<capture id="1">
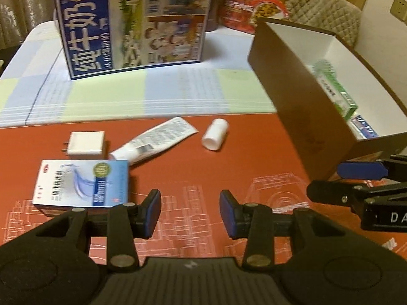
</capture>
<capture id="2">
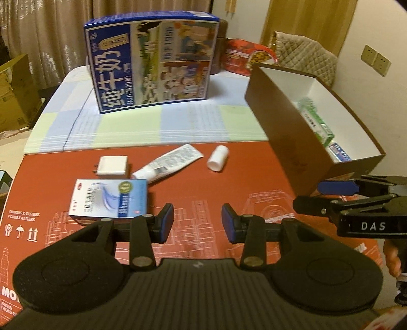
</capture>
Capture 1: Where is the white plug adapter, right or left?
Left.
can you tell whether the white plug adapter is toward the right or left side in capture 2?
Left.
